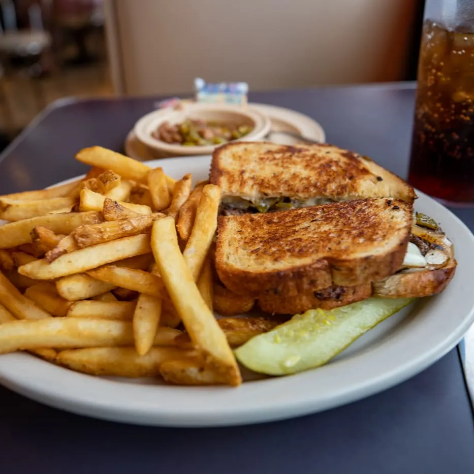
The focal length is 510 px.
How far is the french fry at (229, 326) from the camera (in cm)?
24.6
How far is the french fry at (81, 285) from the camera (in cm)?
25.0
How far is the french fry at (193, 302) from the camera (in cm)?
22.9
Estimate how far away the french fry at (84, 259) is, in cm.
25.0
